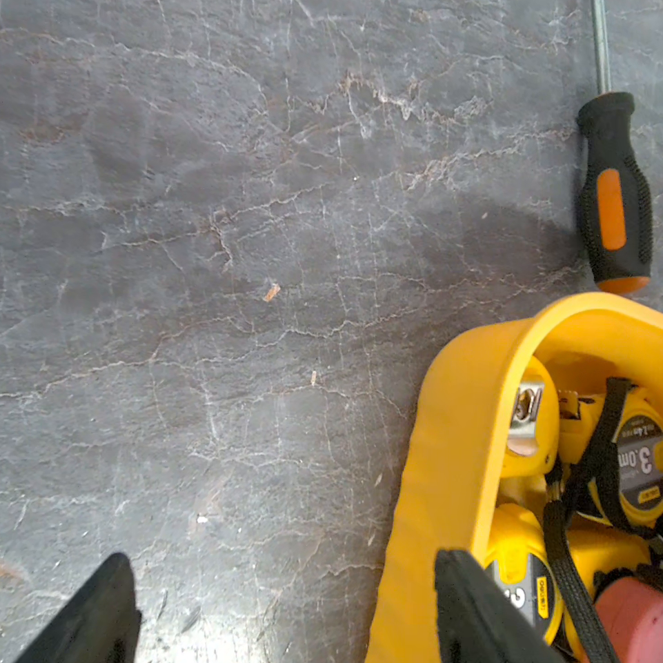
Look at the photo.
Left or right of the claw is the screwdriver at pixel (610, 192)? right
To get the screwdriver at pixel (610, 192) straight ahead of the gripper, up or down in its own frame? up
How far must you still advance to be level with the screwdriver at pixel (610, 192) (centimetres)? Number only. 17.2
